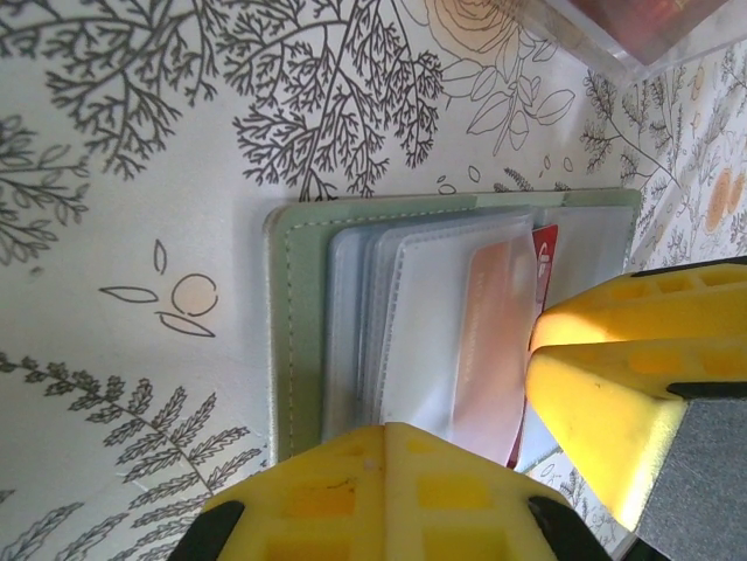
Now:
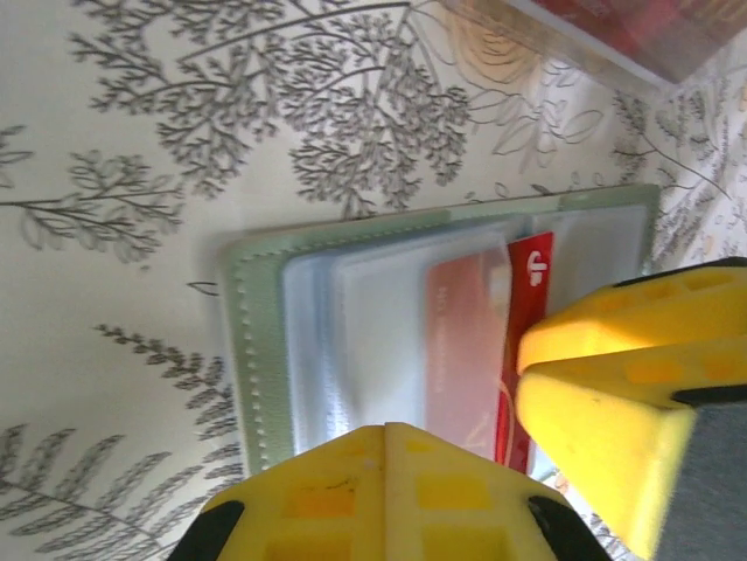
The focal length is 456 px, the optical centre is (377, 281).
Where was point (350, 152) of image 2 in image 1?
[308, 124]
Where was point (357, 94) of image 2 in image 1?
[315, 52]
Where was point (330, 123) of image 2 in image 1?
[283, 87]
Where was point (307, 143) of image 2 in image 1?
[254, 110]
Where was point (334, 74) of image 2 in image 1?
[287, 25]
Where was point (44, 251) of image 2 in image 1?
out of view
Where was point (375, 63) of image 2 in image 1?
[337, 16]
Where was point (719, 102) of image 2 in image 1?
[676, 89]
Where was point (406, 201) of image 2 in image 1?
[372, 185]
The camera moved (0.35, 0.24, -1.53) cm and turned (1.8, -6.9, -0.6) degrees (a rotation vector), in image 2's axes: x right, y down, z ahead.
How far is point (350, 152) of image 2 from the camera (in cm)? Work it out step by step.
Match in image 1: (308, 124)
Lens distortion: small
Without the rotation = (308, 124) rotated by (-1.8, 6.9, 0.6) degrees = (365, 141)
Parallax in x = 365 − 350 = 15 px
Pixels from centre = 365 − 377 = -12 px
Depth = (focal length × move right − pixels from centre × move ahead) / parallax = (456 × 0.35 − (-12) × (-1.53)) / 15 = (159.6 − 18.36) / 15 = 141.24 / 15 = 9.4 cm
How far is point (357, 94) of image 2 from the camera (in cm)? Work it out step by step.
Match in image 1: (315, 52)
Lens distortion: small
Without the rotation = (315, 52) rotated by (-1.8, 6.9, 0.6) degrees = (373, 71)
Parallax in y = 71 − 94 = -23 px
Pixels from centre = 71 − 281 = -210 px
Depth = (focal length × move down − pixels from centre × move ahead) / parallax = (456 × 0.24 − (-210) × (-1.53)) / (-23) = (109.44 − 321.3) / (-23) = -211.86 / (-23) = 9.2 cm
